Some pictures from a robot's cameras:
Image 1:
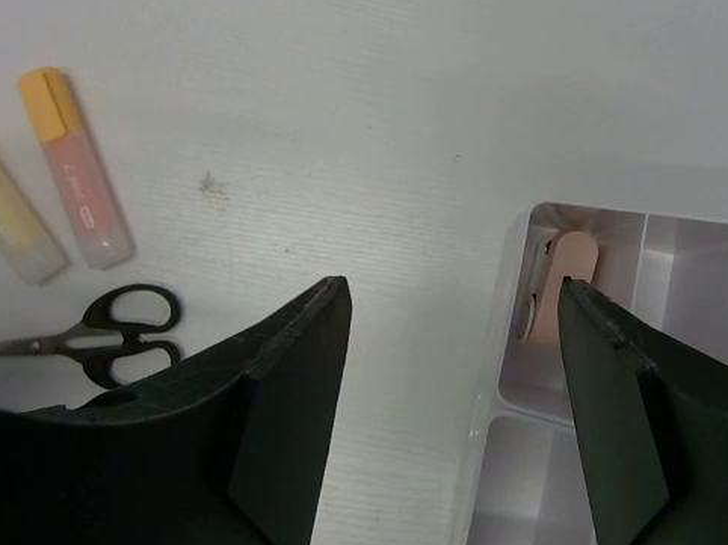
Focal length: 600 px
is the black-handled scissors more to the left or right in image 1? Left
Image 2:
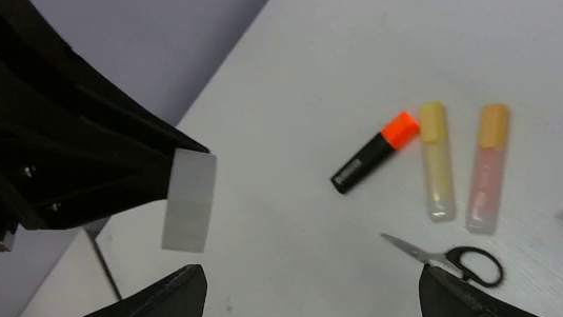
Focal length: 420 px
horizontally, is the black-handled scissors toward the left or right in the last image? Right
